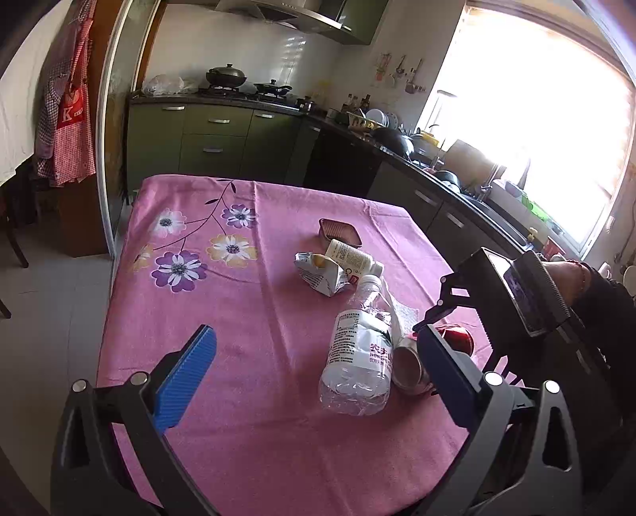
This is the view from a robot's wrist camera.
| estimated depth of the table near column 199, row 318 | 23.1cm. |
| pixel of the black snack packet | Not visible. |
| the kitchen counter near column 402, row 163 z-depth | 102.2cm. |
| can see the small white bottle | Yep. |
